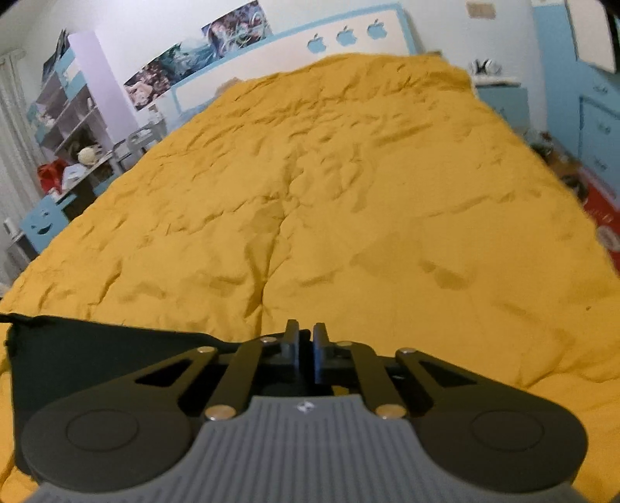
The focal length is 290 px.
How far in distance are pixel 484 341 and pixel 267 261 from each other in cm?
22.6

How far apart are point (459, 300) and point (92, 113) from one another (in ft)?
8.73

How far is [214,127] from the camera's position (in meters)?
1.15

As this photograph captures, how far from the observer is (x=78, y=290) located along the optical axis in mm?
471

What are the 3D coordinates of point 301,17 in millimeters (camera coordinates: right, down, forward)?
(-38, -1428, 1245)

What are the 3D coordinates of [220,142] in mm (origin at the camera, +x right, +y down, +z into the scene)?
(-349, -472, 1048)

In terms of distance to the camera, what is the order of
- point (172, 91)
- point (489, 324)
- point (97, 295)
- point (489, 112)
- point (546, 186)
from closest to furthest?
point (489, 324)
point (546, 186)
point (97, 295)
point (489, 112)
point (172, 91)

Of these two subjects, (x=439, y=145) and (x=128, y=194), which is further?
(x=128, y=194)

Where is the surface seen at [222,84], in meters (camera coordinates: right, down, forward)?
(-0.561, -1.159, 1.579)

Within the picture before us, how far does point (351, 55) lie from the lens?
3.594 ft

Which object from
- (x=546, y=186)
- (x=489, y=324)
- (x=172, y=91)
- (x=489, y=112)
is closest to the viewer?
(x=489, y=324)

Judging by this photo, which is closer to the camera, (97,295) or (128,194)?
(97,295)

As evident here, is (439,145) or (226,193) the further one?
(226,193)

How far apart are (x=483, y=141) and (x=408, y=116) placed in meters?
0.23

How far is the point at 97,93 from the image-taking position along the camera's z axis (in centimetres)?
150.7

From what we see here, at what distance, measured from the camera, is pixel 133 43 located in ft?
4.68

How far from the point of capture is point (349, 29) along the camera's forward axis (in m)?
1.23

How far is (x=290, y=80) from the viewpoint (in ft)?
3.69

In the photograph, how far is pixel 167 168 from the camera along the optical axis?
40.62 inches

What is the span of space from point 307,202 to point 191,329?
0.790ft

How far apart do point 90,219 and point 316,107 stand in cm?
94.6

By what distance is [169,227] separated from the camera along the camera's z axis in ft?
1.72

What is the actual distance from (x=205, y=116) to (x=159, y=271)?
1166 millimetres
